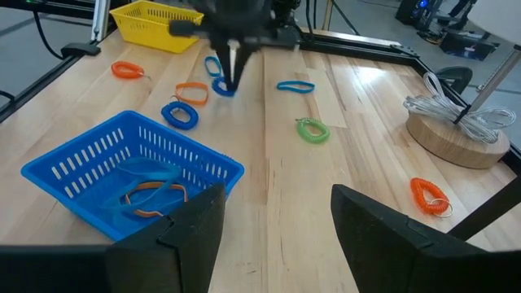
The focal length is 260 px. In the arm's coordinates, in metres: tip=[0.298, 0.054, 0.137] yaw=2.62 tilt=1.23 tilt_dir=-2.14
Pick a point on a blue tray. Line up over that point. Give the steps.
Blue tray: pixel (75, 172)
Spot straight below the gripper: below the picture
Offset right in the picture ≈ -0.174 m
Offset up in the picture ≈ 0.104 m
Picture right, in the arm's axes = (cos(yaw), sin(yaw)) = (cos(2.62), sin(2.62)) = (-0.867, 0.498)
Picture up, in the arm's axes = (-sin(yaw), cos(yaw)) = (-0.498, -0.867)
Move = offset right × picture right + offset up × picture up = -0.174 × (-0.867, 0.498) + 0.104 × (-0.498, -0.867) = (0.099, -0.177) m
Goal = tip + move = (0.298, 0.054) + (0.099, -0.177) = (0.397, -0.123) m
Distance to move = √(0.099² + (-0.177)²) = 0.203 m
Lined up to begin with (within 0.02 m)? 0.203 ≥ 0.02, so no
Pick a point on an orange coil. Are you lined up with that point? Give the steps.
Orange coil: pixel (420, 185)
Spot straight below the gripper: below the picture
Offset right in the picture ≈ 0.220 m
Offset up in the picture ≈ 0.157 m
Picture right, in the arm's axes = (cos(yaw), sin(yaw)) = (cos(2.62), sin(2.62)) = (-0.867, 0.498)
Picture up, in the arm's axes = (-sin(yaw), cos(yaw)) = (-0.498, -0.867)
Move = offset right × picture right + offset up × picture up = 0.220 × (-0.867, 0.498) + 0.157 × (-0.498, -0.867) = (-0.269, -0.027) m
Goal = tip + move = (0.298, 0.054) + (-0.269, -0.027) = (0.029, 0.027) m
Distance to move = √((-0.269)² + (-0.027)²) = 0.270 m
Lined up (within 0.02 m)? 0.270 ≥ 0.02, so no
